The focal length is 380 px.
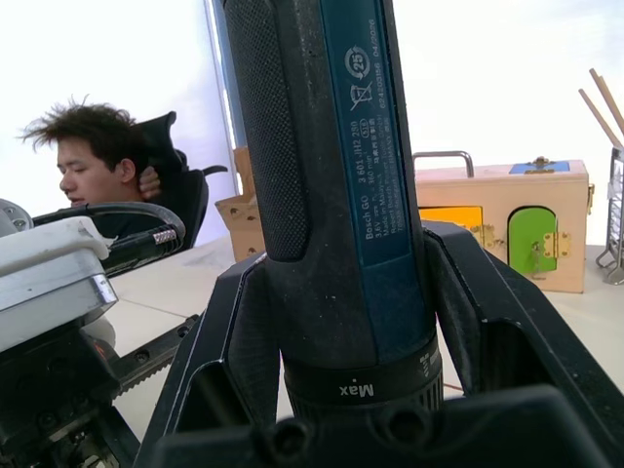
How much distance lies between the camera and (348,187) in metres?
0.070

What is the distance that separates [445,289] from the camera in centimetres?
7.3

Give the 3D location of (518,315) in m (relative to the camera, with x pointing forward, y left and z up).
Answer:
(0.060, -0.033, -0.013)

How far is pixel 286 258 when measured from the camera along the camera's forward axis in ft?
0.257

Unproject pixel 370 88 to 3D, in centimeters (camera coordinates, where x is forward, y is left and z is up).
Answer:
(7.0, -1.1, 2.7)

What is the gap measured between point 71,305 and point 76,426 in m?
0.048

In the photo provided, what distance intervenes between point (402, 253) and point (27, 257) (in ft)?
0.305

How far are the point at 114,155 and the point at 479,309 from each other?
996mm

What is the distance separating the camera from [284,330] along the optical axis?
0.084 metres

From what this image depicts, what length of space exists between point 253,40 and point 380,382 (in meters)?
0.071

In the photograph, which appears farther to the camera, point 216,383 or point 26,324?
point 26,324

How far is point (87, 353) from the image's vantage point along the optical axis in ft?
0.394

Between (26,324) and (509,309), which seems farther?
(26,324)

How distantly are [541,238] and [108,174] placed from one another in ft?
2.931

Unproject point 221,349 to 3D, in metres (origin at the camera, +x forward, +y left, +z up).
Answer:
(0.063, 0.015, -0.019)

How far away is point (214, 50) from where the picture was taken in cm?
104.4

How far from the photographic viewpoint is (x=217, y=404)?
62 mm

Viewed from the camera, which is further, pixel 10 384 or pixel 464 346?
pixel 10 384

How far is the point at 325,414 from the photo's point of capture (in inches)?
3.28

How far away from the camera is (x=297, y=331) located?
0.266 ft

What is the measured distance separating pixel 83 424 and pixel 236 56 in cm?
12.3
